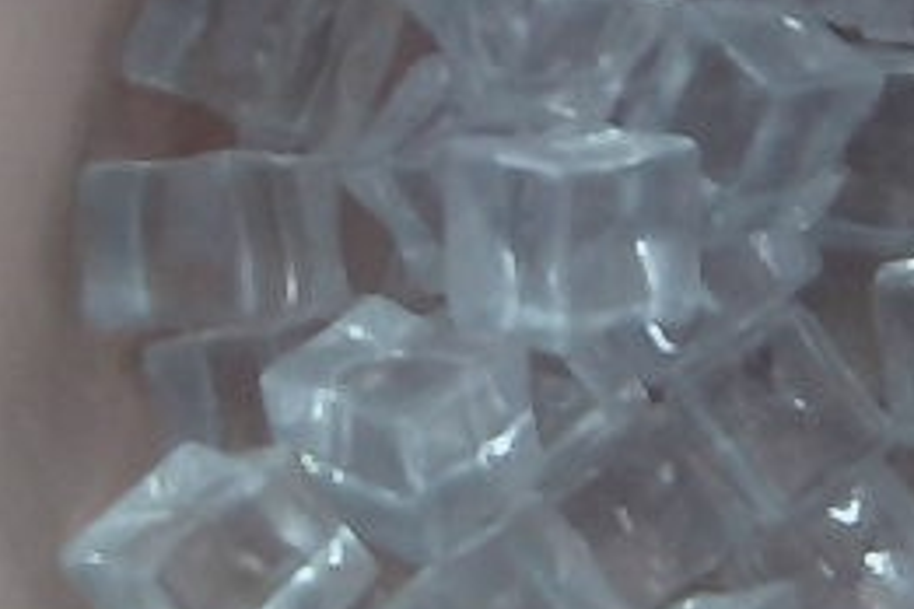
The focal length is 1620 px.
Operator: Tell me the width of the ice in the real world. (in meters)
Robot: 0.029
